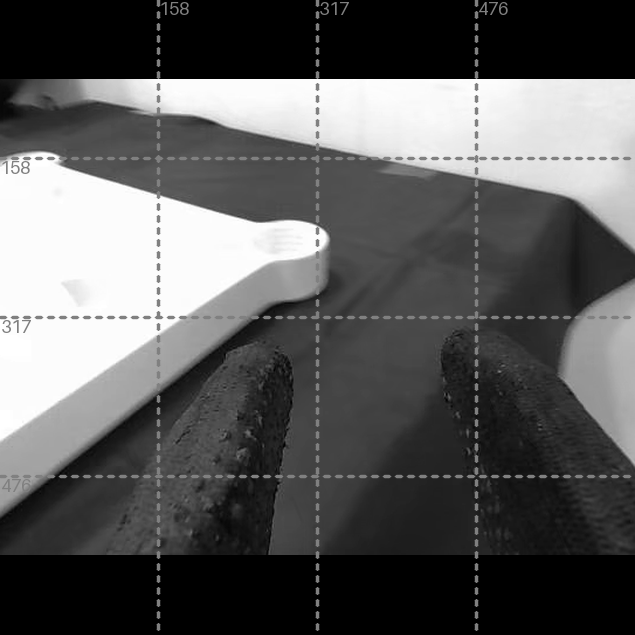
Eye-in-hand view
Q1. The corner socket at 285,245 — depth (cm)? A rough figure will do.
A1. 34 cm

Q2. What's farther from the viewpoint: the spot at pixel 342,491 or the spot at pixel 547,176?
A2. the spot at pixel 547,176

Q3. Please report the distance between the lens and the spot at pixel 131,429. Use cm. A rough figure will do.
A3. 24 cm

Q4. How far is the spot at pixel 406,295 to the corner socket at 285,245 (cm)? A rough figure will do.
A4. 9 cm

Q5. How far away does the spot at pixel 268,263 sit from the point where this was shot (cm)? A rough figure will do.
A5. 31 cm

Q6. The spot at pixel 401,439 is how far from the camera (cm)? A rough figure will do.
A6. 23 cm

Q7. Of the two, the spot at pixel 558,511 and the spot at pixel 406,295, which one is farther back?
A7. the spot at pixel 406,295

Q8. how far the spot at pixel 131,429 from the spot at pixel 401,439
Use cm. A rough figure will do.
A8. 13 cm

